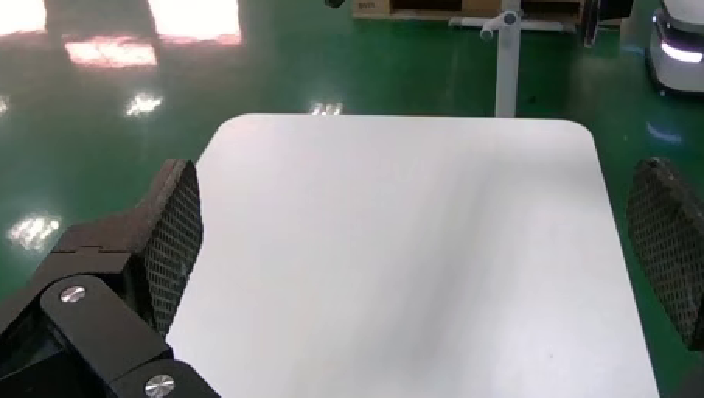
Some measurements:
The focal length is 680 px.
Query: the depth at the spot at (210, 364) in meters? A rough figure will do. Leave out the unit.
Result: 0.7
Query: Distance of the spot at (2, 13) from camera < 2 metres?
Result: nope
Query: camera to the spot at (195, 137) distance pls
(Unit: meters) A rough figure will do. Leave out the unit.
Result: 2.2
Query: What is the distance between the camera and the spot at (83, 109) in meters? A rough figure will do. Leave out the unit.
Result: 2.3
